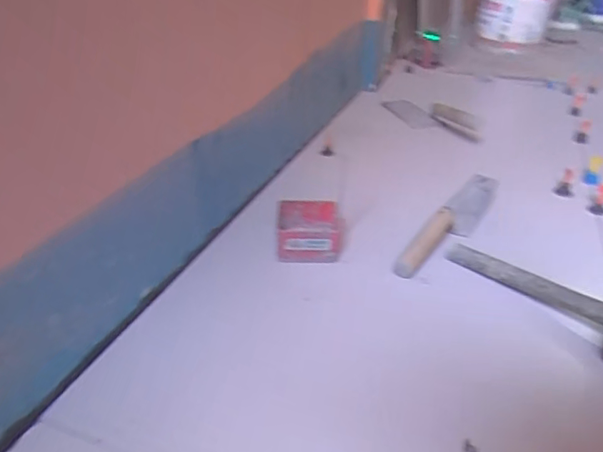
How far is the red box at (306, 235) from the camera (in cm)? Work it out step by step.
Endpoints: (276, 231), (344, 231)
Actual span ≈ 11.4 cm
Span in the image = 344 − 276 = 68 px
Focal length ≈ 500 px
Depth = focal length × actual span ÷ span in the image = 500 × 11.4 ÷ 68 = 83.8 cm
